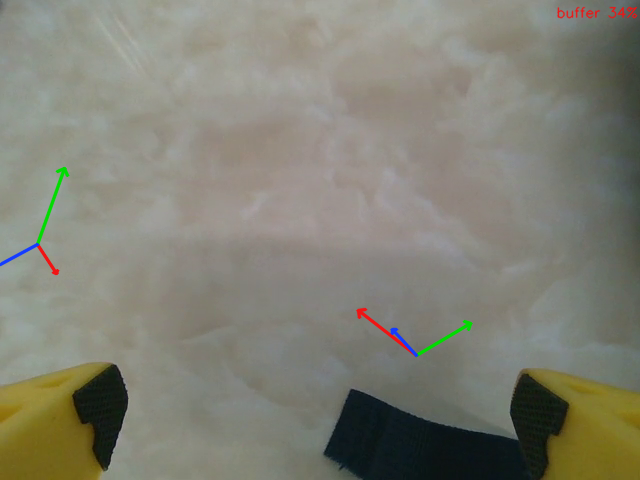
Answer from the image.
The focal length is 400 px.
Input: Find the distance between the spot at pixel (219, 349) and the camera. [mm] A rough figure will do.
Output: 163
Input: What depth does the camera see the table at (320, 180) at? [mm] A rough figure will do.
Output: 189
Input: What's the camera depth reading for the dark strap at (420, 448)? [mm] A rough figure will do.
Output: 136
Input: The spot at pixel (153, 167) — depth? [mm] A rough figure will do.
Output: 210
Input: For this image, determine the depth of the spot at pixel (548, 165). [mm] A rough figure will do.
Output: 173
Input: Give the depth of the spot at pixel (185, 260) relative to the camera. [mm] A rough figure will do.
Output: 183
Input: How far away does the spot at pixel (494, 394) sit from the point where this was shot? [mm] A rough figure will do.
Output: 140
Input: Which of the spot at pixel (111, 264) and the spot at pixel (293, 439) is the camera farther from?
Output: spot at pixel (111, 264)
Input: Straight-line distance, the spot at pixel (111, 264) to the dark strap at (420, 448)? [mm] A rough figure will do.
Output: 157
